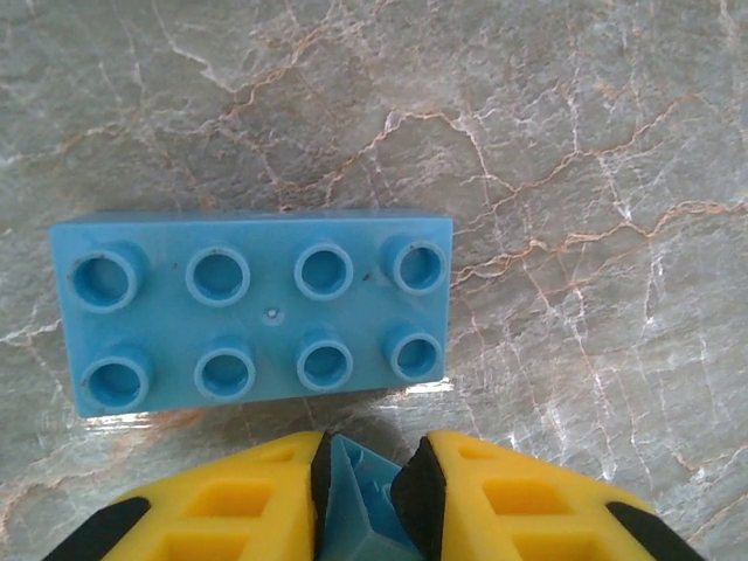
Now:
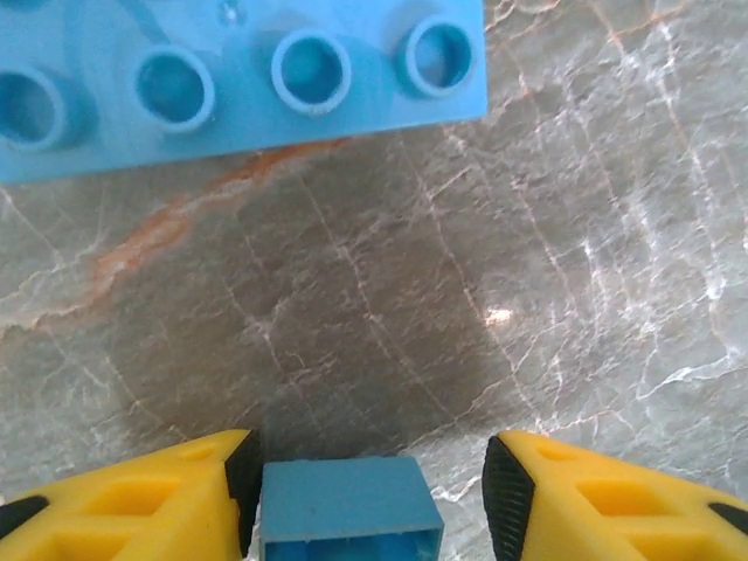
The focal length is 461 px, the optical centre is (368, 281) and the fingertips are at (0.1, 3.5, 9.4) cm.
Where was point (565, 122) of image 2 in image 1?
[502, 350]
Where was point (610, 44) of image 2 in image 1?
[539, 300]
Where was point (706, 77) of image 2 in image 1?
[606, 324]
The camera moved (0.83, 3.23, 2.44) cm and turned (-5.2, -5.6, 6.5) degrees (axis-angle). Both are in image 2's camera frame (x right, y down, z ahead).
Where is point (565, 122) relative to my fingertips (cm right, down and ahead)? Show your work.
In image 1: (502, 350)
Lens distortion: small
Without the rotation = (502, 350) rotated by (5.2, 5.6, -6.5) degrees = (556, 291)
Disparity in y = 291 - 122 = 169 px
Pixels from centre = 291 - 281 = 10 px
Depth = (focal length · move down - pixels from centre · move ahead) / disparity = (461 · 3.23 - 10 · 2.44) / 169 = (1489.03 - 24.4) / 169 = 1464.63 / 169 = 8.7 cm
Right of the camera = (x - centre x) · depth / focal length = (565 - 368) · 8.7 / 461 = 3.7 cm
Down from the camera = (y - centre y) · depth / focal length = (122 - 281) · 8.7 / 461 = -3.0 cm
From the fingertips = (right, down, depth) - fingertips = (3.7, -3.0, 8.7) - (0.1, 3.5, 9.4) = (3.6, -6.5, -0.7) cm
Would the fingertips close on that exact spot? no
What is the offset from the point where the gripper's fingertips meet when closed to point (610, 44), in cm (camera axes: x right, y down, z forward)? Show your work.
In image 1: (539, 300)
Lens distortion: small
Without the rotation = (539, 300) rotated by (5.2, 5.6, -6.5) degrees = (591, 235)
Disparity in y = 235 - 44 = 191 px
Pixels from centre = 235 - 281 = -46 px
Depth = (focal length · move down - pixels from centre · move ahead) / disparity = (461 · 3.23 - (-46) · 2.44) / 191 = (1489.03 - (-112.24)) / 191 = 1601.27 / 191 = 8.4 cm
Right of the camera = (x - centre x) · depth / focal length = (610 - 368) · 8.4 / 461 = 4.4 cm
Down from the camera = (y - centre y) · depth / focal length = (44 - 281) · 8.4 / 461 = -4.3 cm
From the fingertips = (right, down, depth) - fingertips = (4.4, -4.3, 8.4) - (0.1, 3.5, 9.4) = (4.3, -7.8, -1.0) cm
Would the fingertips close on that exact spot? no
